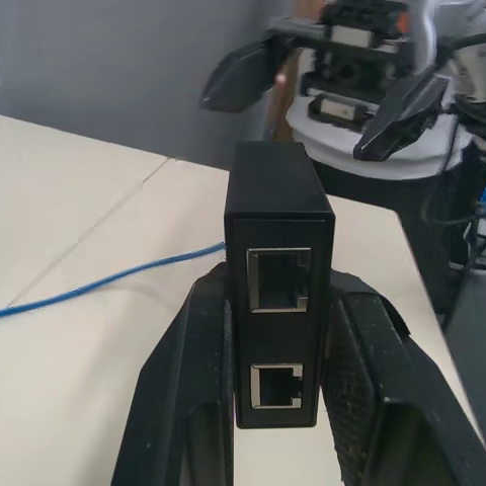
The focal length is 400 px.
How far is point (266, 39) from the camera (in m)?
0.203
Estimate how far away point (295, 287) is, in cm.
7.5
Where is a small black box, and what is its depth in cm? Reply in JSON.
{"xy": [278, 217], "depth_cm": 7.3}
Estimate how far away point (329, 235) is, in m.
0.074
